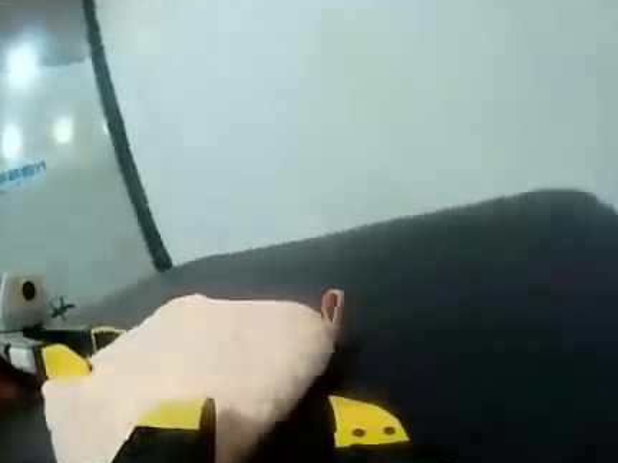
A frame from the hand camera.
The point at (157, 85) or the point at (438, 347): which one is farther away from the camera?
The point at (157, 85)
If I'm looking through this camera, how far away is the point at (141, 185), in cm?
102.6 cm
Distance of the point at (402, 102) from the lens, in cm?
52.6 cm
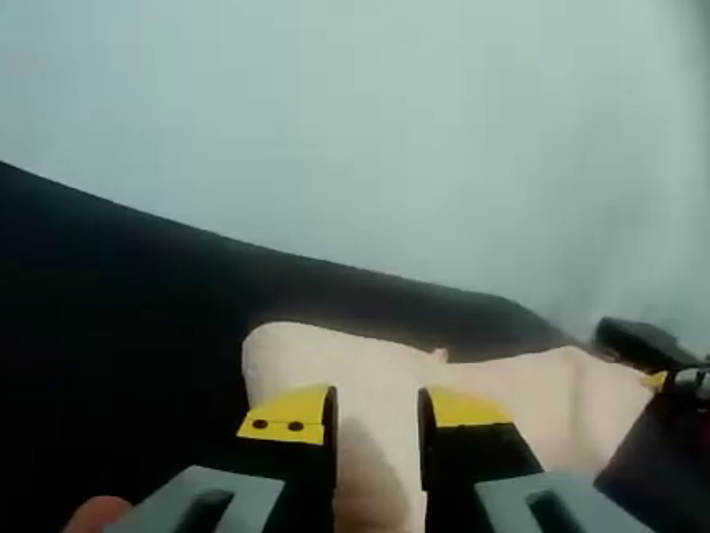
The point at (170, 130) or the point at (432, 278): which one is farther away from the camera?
The point at (432, 278)
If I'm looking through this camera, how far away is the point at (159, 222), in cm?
36.4 cm
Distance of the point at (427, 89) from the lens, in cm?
44.3 cm
